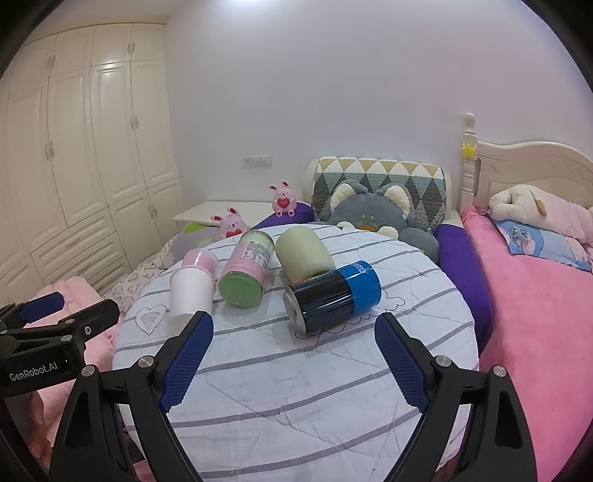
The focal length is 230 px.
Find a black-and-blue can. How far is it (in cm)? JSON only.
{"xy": [322, 301], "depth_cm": 24.4}
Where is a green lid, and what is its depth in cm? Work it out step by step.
Pixel: (239, 288)
Edge pixels: (218, 281), (261, 296)
Size in pixels = sqrt((261 - 218)^2 + (296 - 281)^2) = 46 px
True size ≈ 6.3 cm
Distance from the camera = focal length * true size / size in pixels = 230 * 6.3 / 46 = 31.5 cm
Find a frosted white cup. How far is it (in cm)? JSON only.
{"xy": [192, 285], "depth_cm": 27.8}
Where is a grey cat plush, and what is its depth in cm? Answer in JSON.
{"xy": [384, 211], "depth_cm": 86.3}
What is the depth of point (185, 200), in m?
1.972
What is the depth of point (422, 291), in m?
0.300
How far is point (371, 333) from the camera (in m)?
0.252
